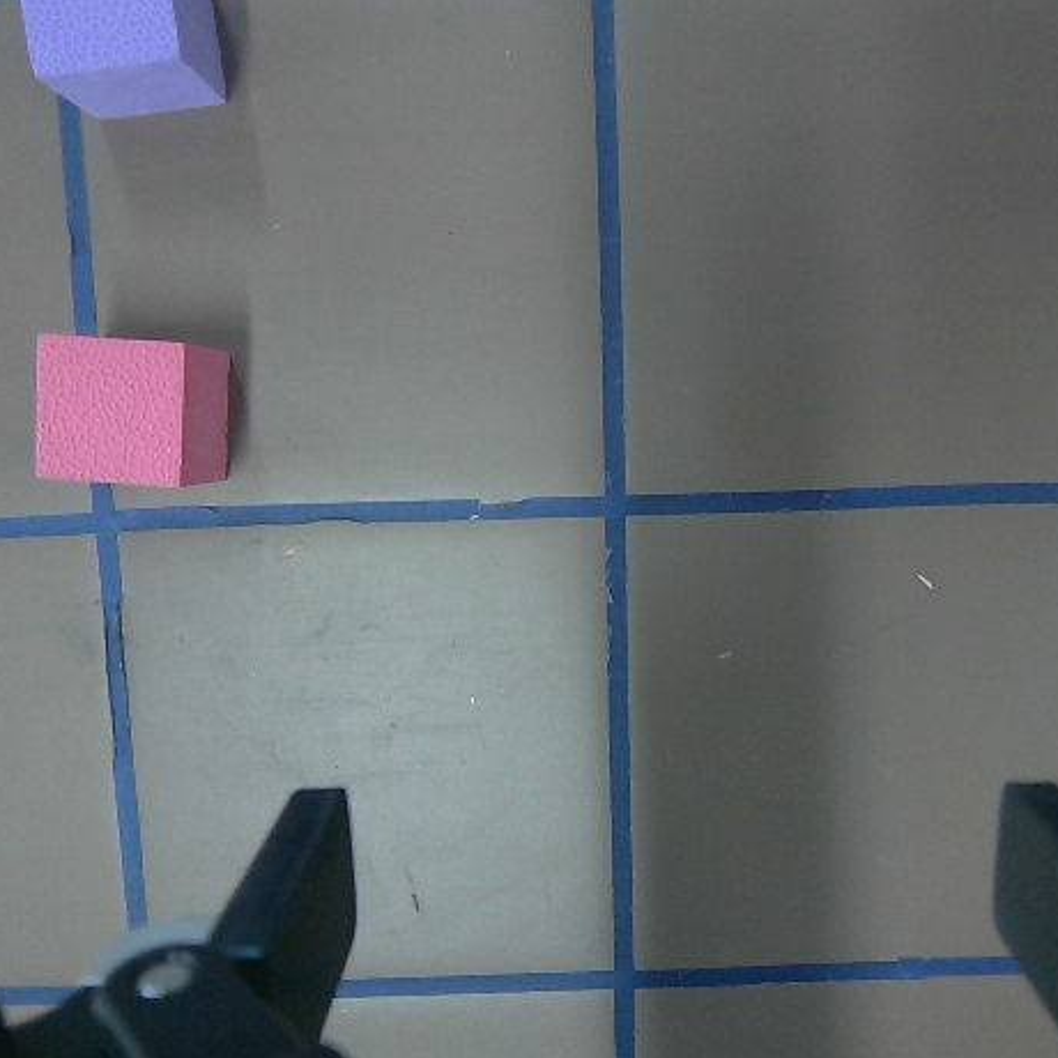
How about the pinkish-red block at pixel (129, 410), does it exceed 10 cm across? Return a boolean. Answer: False
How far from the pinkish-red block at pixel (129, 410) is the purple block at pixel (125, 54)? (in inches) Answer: 5.5 in.
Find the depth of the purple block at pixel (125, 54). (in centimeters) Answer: 41.8 cm.
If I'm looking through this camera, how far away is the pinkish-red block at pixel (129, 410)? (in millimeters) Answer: 440 mm.
